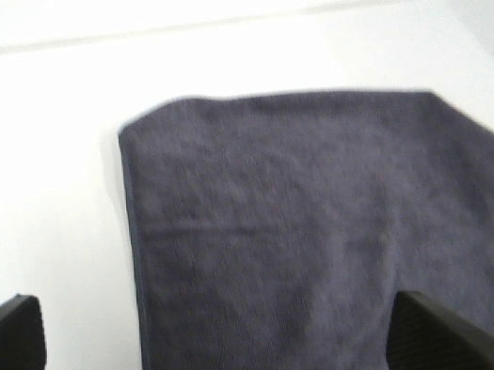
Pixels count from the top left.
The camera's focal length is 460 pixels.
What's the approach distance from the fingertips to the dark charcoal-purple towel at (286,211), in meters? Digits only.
0.208
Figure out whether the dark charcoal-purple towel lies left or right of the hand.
right
